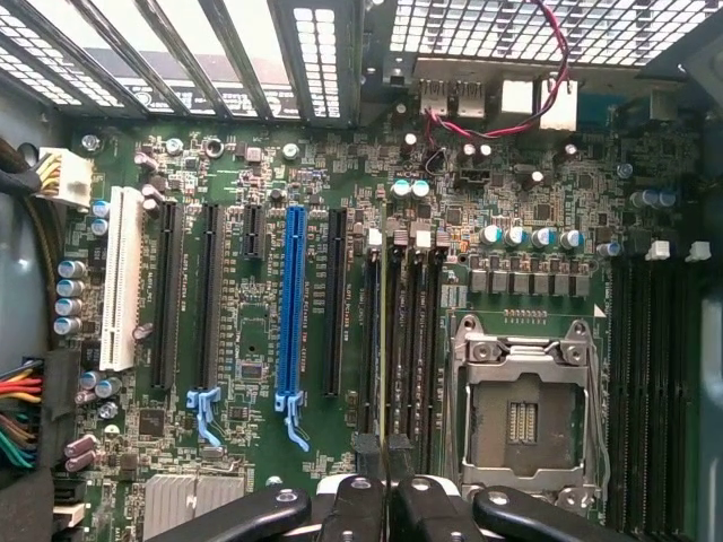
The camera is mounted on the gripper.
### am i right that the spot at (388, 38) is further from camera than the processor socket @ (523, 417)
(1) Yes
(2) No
2

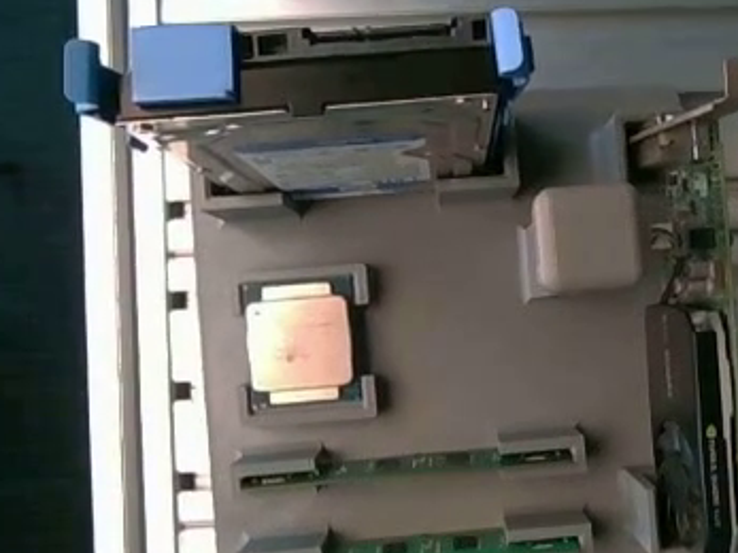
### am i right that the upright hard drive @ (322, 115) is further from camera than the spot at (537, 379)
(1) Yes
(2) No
2

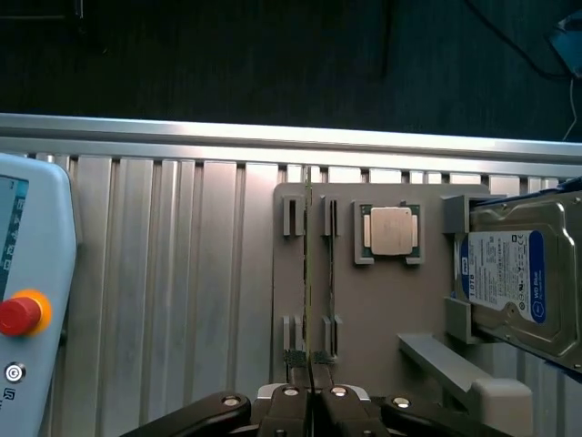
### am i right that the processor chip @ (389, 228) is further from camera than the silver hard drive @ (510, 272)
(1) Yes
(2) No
1

